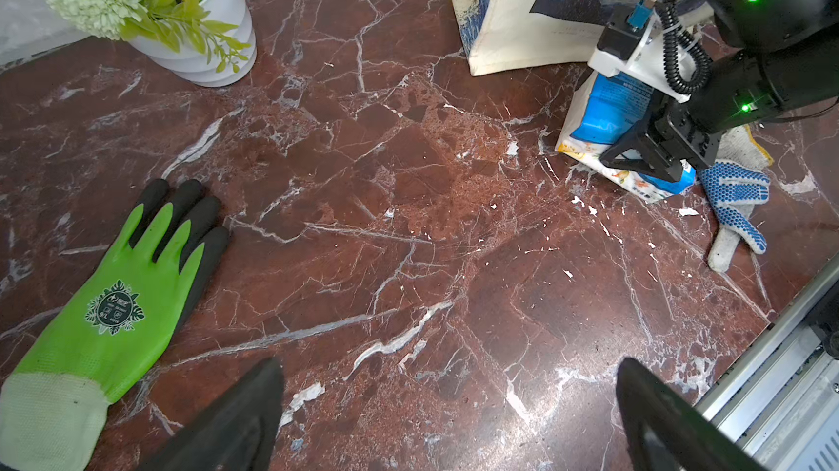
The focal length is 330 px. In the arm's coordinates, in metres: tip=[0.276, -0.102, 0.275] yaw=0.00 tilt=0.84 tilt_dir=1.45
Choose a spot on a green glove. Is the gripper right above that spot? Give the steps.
Green glove: pixel (114, 296)
Going straight down, the gripper lands at: (420, 339)
Error right in the picture ≈ -0.281 m
Error up in the picture ≈ 0.037 m
Picture right, in the arm's axes = (cos(yaw), sin(yaw)) = (cos(0.00), sin(0.00)) = (1.000, 0.000)
Picture up, in the arm's axes = (-sin(yaw), cos(yaw)) = (0.000, 1.000)
Move = error right × picture right + error up × picture up = -0.281 × (1.000, 0.000) + 0.037 × (0.000, 1.000) = (-0.281, 0.037) m
New position = tip + move = (0.276, -0.102) + (-0.281, 0.037) = (-0.005, -0.065) m
Length of the move = √((-0.281)² + 0.037²) = 0.283 m
Lined up (within 0.02 m)? 0.283 ≥ 0.02, so no
